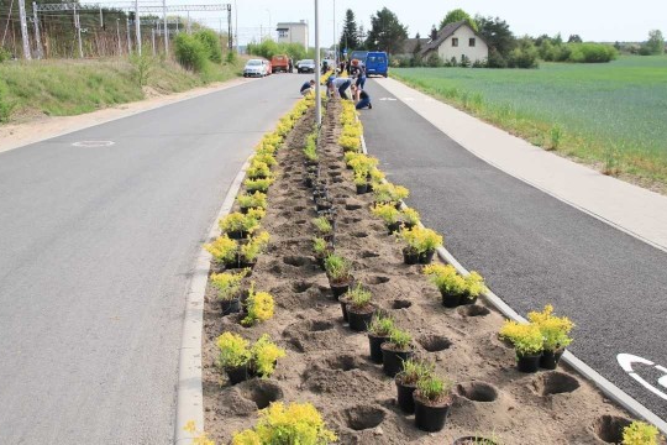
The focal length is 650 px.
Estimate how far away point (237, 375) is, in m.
4.473
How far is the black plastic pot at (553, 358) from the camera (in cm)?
468.8
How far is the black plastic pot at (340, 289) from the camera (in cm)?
591.0
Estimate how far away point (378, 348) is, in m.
4.766
